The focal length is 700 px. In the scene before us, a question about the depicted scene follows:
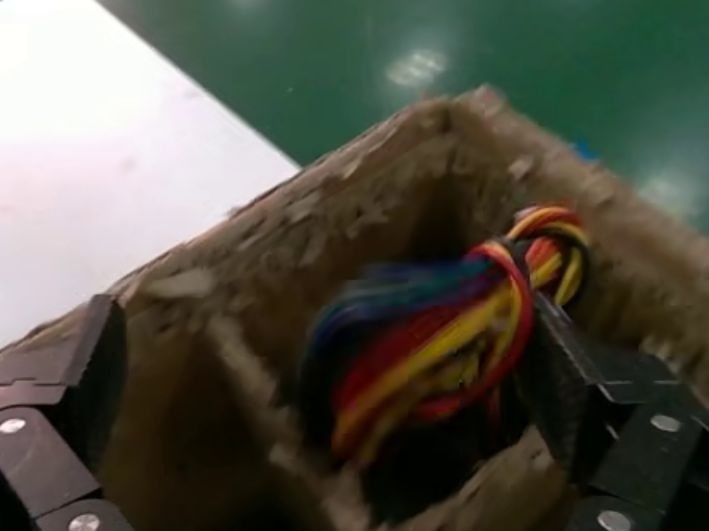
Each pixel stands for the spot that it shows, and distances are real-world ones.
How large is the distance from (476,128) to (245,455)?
136 millimetres

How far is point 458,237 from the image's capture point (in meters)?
0.237

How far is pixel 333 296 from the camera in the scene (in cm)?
22.6

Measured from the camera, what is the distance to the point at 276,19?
6.238ft

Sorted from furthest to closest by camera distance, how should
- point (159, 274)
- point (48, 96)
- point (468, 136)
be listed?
1. point (48, 96)
2. point (468, 136)
3. point (159, 274)

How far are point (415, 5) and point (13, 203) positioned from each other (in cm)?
149.6

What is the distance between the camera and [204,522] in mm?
260

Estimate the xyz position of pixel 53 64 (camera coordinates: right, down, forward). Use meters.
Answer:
(-0.321, -0.215, 0.716)

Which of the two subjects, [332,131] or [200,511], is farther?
[332,131]

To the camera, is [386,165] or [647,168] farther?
[647,168]

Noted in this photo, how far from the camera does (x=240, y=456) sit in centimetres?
24.5

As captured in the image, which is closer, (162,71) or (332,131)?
(162,71)

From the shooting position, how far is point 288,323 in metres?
0.220

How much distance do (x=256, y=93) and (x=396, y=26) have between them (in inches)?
16.07

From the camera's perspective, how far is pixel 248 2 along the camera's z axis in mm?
1959

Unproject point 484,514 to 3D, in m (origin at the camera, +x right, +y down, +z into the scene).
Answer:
(0.030, 0.059, 0.168)

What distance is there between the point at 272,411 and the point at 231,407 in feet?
0.117

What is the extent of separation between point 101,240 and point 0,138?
0.618ft

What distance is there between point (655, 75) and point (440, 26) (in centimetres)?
51.5

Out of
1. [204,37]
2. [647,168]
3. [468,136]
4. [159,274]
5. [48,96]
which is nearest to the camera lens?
[159,274]

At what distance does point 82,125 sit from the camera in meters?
0.657

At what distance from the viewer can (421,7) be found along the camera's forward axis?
73.72 inches

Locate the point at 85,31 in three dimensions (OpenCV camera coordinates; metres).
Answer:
(-0.298, -0.260, 0.749)
